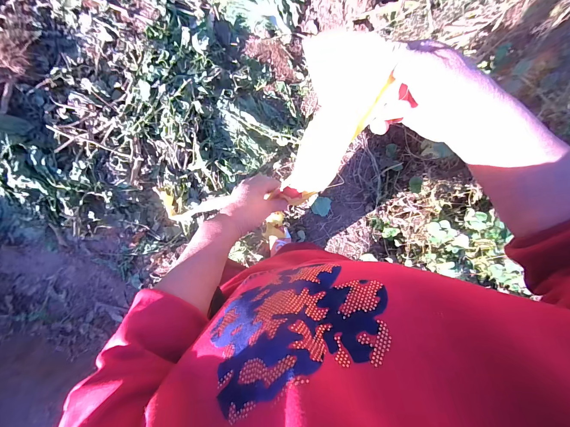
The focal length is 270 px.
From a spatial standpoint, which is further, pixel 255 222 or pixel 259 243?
pixel 259 243

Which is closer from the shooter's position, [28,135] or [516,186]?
[516,186]

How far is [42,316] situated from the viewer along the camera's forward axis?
1.115m

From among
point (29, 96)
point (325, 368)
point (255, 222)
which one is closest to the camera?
point (325, 368)

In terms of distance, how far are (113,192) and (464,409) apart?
4.166 feet

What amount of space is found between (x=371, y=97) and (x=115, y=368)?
1.119 feet

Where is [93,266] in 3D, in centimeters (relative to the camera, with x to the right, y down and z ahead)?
(-80.3, 22.2, 112.9)

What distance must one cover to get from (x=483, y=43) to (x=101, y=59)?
1536 mm

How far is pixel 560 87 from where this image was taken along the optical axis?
97.3cm

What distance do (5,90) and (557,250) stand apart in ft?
5.386

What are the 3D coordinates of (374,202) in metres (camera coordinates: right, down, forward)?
(0.405, -0.052, 1.225)

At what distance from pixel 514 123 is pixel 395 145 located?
1045 millimetres

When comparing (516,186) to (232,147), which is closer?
(516,186)

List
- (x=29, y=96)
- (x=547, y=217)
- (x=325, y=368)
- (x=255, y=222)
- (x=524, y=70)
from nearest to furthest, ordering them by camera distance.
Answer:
(x=325, y=368) → (x=547, y=217) → (x=255, y=222) → (x=524, y=70) → (x=29, y=96)

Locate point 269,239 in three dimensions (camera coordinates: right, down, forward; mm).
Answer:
(-68, 118, 1203)

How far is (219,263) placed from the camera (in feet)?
1.231

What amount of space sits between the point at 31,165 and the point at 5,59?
417 millimetres

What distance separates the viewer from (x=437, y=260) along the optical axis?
1.104m

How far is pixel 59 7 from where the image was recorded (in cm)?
113.5

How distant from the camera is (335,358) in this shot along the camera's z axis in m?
0.175

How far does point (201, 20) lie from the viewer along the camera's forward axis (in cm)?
119.9

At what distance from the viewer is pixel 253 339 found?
191 mm

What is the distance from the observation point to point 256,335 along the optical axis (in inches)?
7.58
